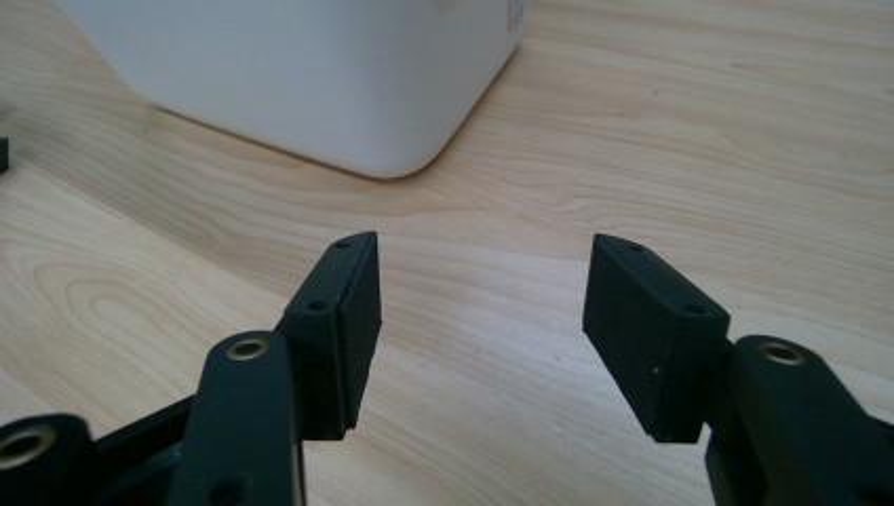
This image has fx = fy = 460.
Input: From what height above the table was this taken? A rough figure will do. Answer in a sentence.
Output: The lens's height over the table is 19 cm.
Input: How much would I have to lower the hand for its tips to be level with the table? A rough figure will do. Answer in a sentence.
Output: The tool tip's height over the table is 9 cm.
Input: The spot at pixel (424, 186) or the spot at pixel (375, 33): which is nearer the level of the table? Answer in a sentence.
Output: The one that's lower is the spot at pixel (424, 186).
